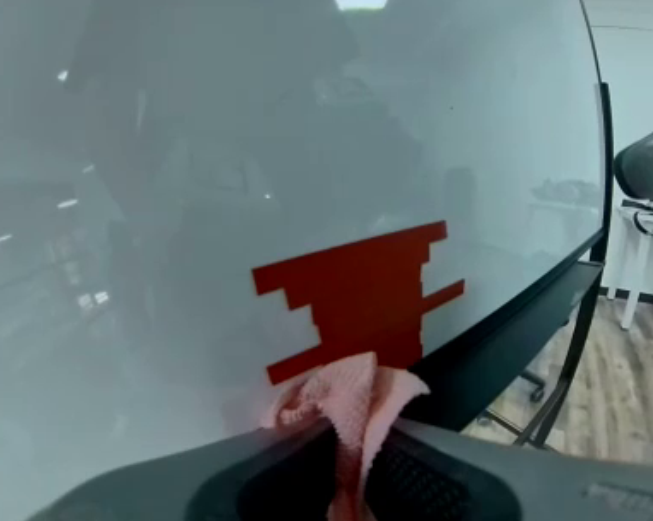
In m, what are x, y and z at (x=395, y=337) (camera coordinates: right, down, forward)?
(0.037, 0.041, 0.131)

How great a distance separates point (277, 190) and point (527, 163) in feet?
0.697

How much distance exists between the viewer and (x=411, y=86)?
0.113 meters

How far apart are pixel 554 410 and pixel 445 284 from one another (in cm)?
86.0

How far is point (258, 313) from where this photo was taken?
9.7cm

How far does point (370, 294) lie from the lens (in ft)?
0.393

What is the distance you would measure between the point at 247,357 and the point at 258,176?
0.070 m

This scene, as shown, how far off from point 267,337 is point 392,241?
0.072 metres

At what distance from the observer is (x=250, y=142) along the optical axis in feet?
0.284

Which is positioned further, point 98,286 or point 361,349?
point 361,349

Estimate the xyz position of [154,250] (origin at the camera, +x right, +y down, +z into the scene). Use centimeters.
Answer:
(-5.7, -0.4, 7.8)

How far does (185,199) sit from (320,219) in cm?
5.0

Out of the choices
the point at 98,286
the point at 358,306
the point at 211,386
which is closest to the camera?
the point at 98,286

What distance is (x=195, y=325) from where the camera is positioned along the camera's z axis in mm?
87

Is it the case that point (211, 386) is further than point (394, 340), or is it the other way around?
point (394, 340)

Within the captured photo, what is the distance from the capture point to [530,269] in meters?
0.204

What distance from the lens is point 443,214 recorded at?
136 millimetres

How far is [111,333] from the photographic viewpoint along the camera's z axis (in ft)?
0.240

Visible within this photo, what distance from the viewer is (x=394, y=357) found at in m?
0.133

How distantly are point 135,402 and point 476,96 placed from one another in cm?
23.9

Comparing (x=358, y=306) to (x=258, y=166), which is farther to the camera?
(x=358, y=306)

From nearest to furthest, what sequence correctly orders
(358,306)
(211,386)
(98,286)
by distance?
(98,286) → (211,386) → (358,306)

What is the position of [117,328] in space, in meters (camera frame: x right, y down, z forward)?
(-0.073, 0.022, 0.074)
